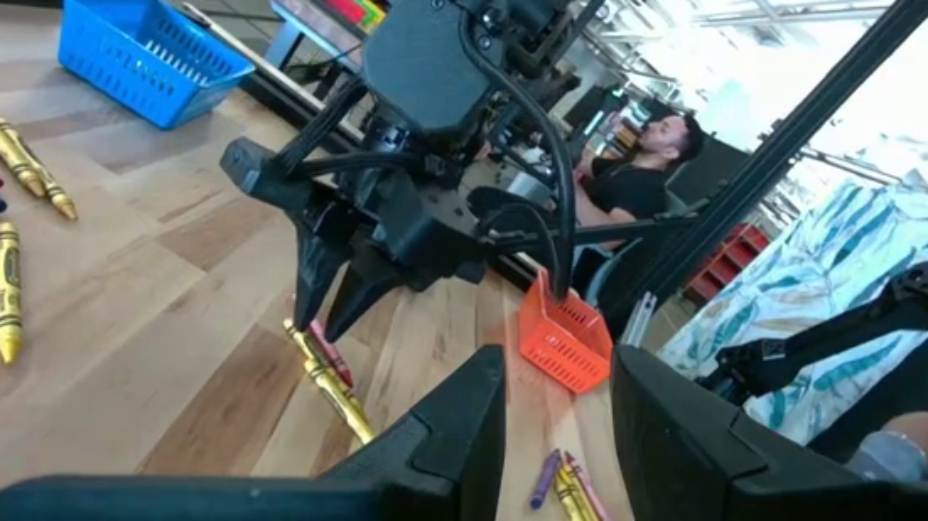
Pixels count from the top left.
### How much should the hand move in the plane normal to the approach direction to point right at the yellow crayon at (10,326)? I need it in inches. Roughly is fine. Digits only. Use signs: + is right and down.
-9, 2

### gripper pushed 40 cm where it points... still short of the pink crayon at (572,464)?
no

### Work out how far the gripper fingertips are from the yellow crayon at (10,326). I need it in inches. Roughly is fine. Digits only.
11

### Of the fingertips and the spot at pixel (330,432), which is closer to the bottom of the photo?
the spot at pixel (330,432)

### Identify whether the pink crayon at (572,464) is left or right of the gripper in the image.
right

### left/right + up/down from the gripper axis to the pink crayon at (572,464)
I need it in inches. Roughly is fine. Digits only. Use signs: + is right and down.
2, 10

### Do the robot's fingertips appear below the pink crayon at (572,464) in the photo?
no

